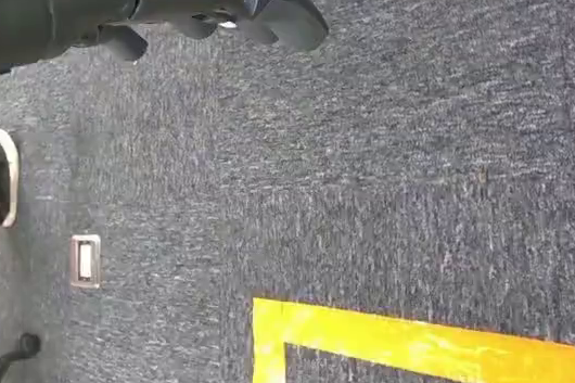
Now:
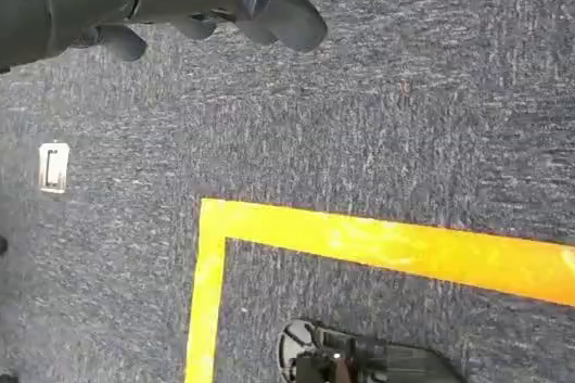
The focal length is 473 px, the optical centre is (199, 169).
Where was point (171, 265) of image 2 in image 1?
[225, 372]
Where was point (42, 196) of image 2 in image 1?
[76, 291]
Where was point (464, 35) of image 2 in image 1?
[544, 119]
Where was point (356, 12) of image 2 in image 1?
[410, 95]
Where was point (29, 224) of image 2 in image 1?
[63, 320]
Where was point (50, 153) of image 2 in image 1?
[81, 244]
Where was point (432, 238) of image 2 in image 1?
[539, 353]
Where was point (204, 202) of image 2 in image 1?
[256, 302]
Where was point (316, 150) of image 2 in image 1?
[381, 246]
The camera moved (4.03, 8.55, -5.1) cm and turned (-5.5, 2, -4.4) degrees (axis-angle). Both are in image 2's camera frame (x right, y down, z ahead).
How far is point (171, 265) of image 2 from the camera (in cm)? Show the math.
Match in image 1: (225, 372)
Lens distortion: small
Corrected for the turn = (225, 372) rotated by (5.5, -2, 4.4) degrees = (194, 321)
Disparity in y = 321 - 265 = 56 px
Pixels from centre = 321 - 169 = 152 px
Depth = (focal length * move down - pixels from centre * move ahead) / disparity = (473 * 8.55 - 152 * (-5.1)) / 56 = (4044.15 - (-775.2)) / 56 = 4819.35 / 56 = 86.1 cm
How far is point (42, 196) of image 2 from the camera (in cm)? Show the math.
Match in image 1: (76, 291)
Lens distortion: small
Corrected for the turn = (76, 291) rotated by (5.5, -2, 4.4) degrees = (53, 234)
Disparity in y = 234 - 196 = 38 px
Pixels from centre = 234 - 169 = 65 px
Depth = (focal length * move down - pixels from centre * move ahead) / disparity = (473 * 8.55 - 65 * (-5.1)) / 38 = (4044.15 - (-331.5)) / 38 = 4375.65 / 38 = 115.1 cm
